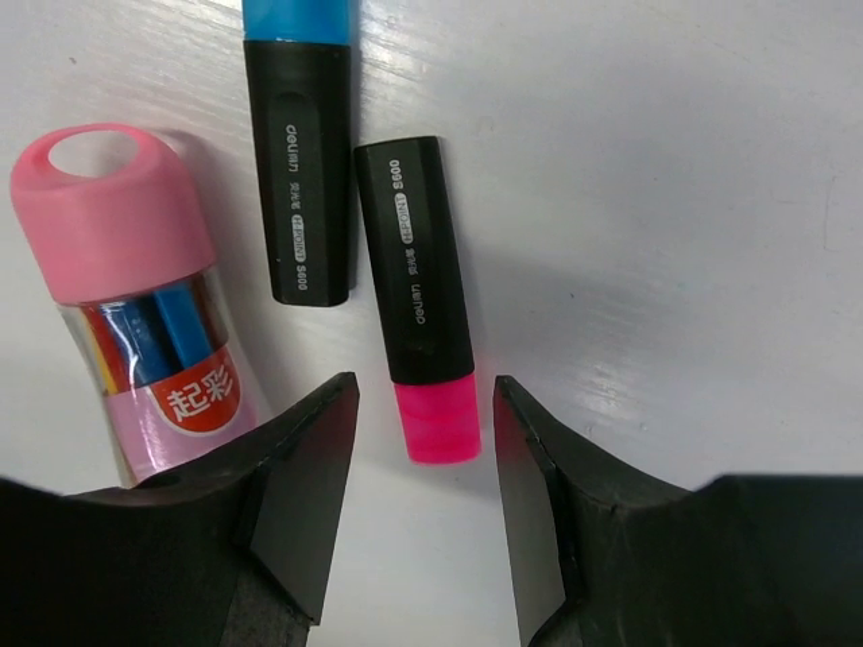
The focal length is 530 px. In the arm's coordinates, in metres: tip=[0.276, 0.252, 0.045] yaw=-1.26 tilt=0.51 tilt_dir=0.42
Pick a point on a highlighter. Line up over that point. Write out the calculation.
Highlighter: pixel (298, 39)
Going straight down, the gripper lands at: (428, 363)
Error right in the image: about -0.031 m
Error up in the image: about 0.090 m
Image right, in the arm's axes = (cos(yaw), sin(yaw)) = (cos(-1.26), sin(-1.26)) = (0.306, -0.952)
Image up, in the arm's axes = (-sin(yaw), cos(yaw)) = (0.952, 0.306)
Move = error right * image right + error up * image up = -0.031 * (0.306, -0.952) + 0.090 * (0.952, 0.306) = (0.076, 0.057) m
Goal = tip + move = (0.276, 0.252) + (0.076, 0.057) = (0.352, 0.309) m
Length of the move = sqrt(0.076^2 + 0.057^2) = 0.095 m
Lined up before moving (within 0.02 m)? 0.095 >= 0.02, so no
